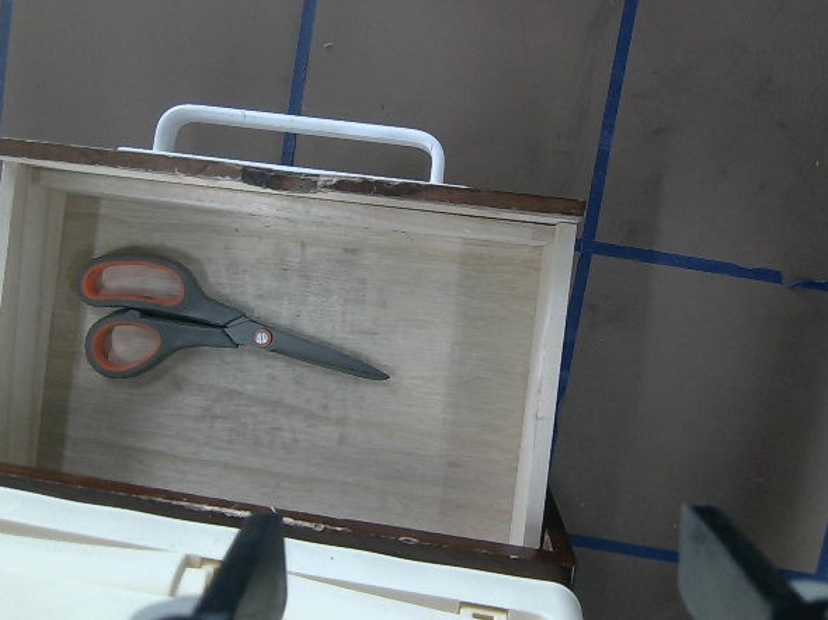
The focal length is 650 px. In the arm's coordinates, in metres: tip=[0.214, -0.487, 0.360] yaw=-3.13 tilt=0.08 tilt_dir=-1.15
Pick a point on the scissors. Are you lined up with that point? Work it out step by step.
Scissors: pixel (178, 319)
Going straight down, the gripper lands at: (465, 366)
Offset right in the image ≈ -0.175 m
Offset up in the image ≈ 0.033 m
Image right, in the arm's axes = (cos(yaw), sin(yaw)) = (cos(-3.13), sin(-3.13)) = (-1.000, -0.012)
Image up, in the arm's axes = (-sin(yaw), cos(yaw)) = (0.012, -1.000)
Move = offset right × image right + offset up × image up = -0.175 × (-1.000, -0.012) + 0.033 × (0.012, -1.000) = (0.175, -0.031) m
Goal = tip + move = (0.214, -0.487) + (0.175, -0.031) = (0.389, -0.518) m
Distance to move = √(0.175² + (-0.031)²) = 0.178 m
Lined up (within 0.02 m)? 0.178 ≥ 0.02, so no
